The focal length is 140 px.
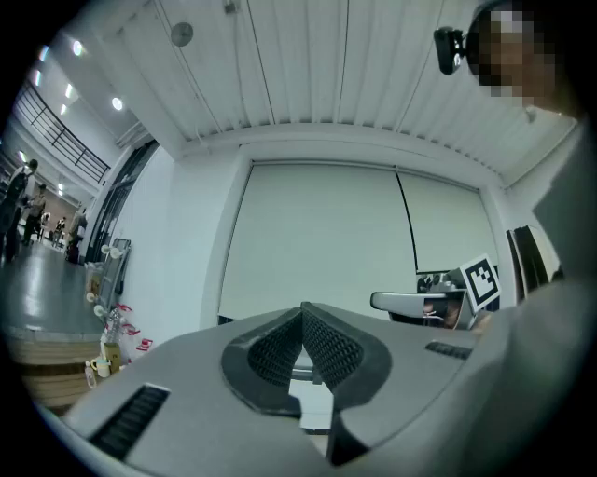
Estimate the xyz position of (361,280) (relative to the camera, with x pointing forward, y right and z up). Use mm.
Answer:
(971, 469, -327)

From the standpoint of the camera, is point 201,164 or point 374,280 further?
point 201,164

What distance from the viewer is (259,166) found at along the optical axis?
4.693 ft

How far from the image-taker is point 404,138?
1.10m

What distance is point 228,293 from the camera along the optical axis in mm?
1038

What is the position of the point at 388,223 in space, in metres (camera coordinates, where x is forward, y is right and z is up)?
(1.088, 0.775, 0.122)

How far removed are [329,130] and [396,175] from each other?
835 mm

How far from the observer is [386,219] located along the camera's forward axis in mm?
1100

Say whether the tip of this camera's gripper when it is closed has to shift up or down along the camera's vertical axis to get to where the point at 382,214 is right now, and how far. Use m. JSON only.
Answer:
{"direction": "up", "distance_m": 0.251}

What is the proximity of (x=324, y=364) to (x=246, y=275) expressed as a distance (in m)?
1.12

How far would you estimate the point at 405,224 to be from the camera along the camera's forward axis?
106.9cm

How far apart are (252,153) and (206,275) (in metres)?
1.30

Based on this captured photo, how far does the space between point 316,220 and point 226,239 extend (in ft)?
2.58

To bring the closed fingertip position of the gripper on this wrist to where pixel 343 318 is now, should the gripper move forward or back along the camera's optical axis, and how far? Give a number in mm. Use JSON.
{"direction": "back", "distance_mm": 43}

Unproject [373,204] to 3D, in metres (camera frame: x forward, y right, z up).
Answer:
(1.154, 0.671, 0.294)

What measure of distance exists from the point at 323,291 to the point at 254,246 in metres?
0.66

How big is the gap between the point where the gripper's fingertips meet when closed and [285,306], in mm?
979

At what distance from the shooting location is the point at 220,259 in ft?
3.47

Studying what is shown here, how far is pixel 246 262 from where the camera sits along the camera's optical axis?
110.7 centimetres

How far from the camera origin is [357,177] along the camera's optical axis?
125.9 centimetres

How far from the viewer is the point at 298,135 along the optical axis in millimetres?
1198

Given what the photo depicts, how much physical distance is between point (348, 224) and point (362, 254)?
275 millimetres

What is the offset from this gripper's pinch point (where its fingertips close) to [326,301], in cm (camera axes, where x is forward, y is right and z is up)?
(84.4, 19.7, -41.3)
